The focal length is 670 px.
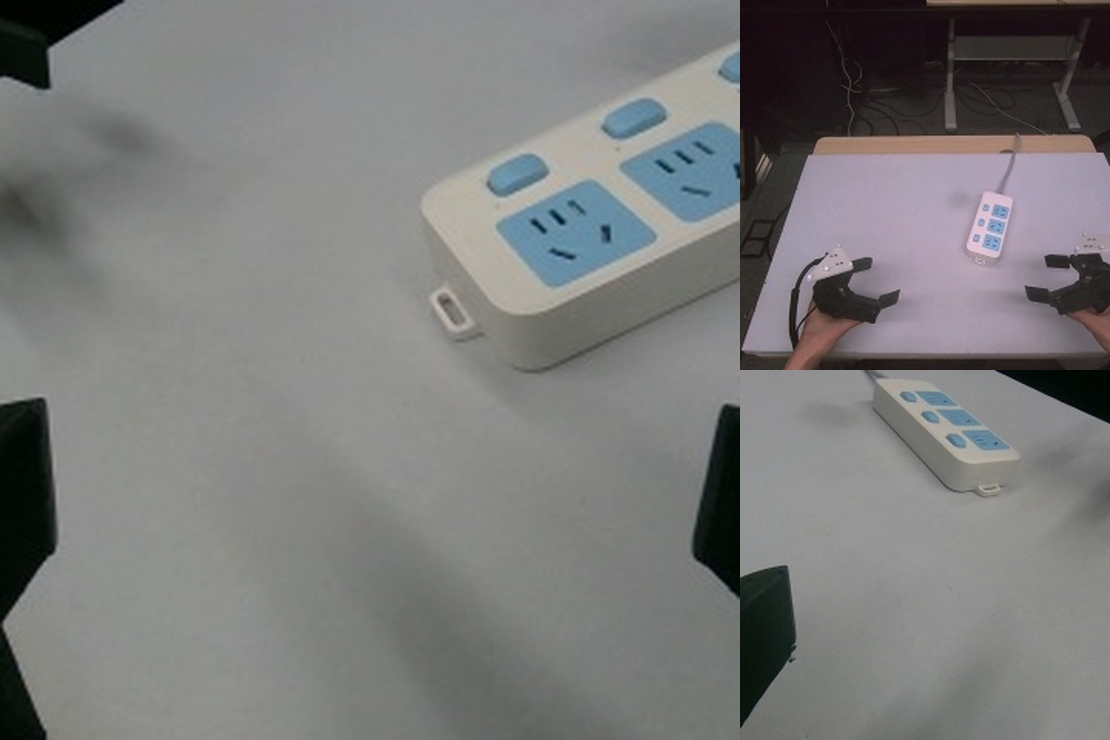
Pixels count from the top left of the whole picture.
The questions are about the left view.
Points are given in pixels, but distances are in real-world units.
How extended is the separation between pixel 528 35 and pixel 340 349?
193 mm

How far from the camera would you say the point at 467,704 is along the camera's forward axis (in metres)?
0.16

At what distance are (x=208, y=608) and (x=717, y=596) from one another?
13.4 cm

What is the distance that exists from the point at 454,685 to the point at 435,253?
13.4 cm

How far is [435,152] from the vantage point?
29.1cm

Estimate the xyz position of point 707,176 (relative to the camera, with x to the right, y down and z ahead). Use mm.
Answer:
(96, -56, 203)

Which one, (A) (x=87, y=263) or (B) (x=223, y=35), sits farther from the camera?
(B) (x=223, y=35)

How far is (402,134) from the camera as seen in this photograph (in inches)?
12.01

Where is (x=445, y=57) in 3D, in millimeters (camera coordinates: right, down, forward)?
(36, -153, 332)

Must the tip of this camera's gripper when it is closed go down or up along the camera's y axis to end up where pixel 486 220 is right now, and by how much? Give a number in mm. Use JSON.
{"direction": "up", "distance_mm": 56}

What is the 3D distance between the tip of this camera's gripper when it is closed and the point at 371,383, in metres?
0.11

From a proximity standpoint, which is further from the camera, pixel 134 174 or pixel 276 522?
pixel 134 174

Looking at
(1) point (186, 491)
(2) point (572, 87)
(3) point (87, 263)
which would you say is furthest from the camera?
(3) point (87, 263)

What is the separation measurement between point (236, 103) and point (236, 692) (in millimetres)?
301

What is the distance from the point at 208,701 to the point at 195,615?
0.03m

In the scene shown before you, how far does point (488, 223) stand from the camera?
8.48 inches

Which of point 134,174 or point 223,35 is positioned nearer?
point 134,174

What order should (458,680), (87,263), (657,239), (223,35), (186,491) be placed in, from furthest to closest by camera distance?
(223,35) → (87,263) → (186,491) → (657,239) → (458,680)

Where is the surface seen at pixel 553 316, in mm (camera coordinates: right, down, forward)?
(50, -15, 193)

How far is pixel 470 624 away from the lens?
0.17m

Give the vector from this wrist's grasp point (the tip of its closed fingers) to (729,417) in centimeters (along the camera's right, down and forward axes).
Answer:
(4.9, -0.2, -2.0)

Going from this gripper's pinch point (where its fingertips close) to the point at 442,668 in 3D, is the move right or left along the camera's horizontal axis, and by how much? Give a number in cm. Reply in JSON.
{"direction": "right", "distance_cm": 2.0}

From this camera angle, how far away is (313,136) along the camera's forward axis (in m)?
0.32

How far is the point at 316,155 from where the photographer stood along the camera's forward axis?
12.35 inches

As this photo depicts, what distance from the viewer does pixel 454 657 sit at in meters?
0.17

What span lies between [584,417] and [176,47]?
36.9 cm

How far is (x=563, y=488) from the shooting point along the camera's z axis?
0.19 metres
